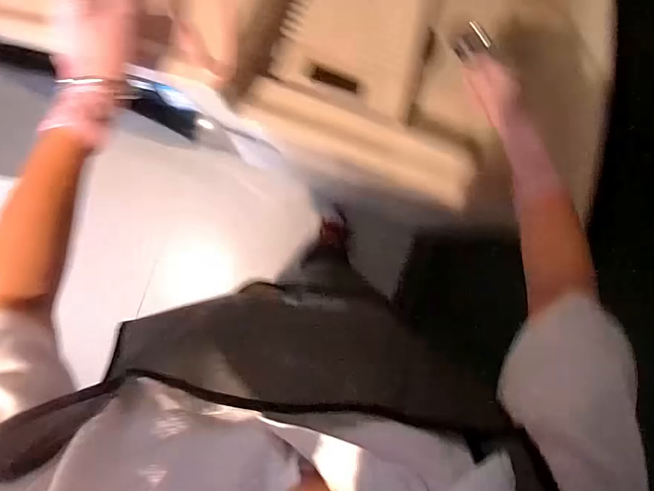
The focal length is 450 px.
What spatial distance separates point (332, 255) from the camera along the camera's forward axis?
136.9 cm

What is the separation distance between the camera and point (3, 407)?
19.7 cm

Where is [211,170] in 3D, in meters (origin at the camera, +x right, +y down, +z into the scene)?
(-0.356, -0.233, 1.360)

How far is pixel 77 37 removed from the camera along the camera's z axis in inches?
12.66

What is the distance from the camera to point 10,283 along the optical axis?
268 mm

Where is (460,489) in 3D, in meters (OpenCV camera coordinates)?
(0.069, 0.116, 0.189)

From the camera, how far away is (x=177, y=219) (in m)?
1.349

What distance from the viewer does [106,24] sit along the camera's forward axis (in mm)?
326

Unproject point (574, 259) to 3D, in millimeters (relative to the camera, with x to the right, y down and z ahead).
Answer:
(250, 20, 405)

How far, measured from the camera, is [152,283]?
4.469 ft

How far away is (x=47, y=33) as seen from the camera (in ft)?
1.100

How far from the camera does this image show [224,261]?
1.395m
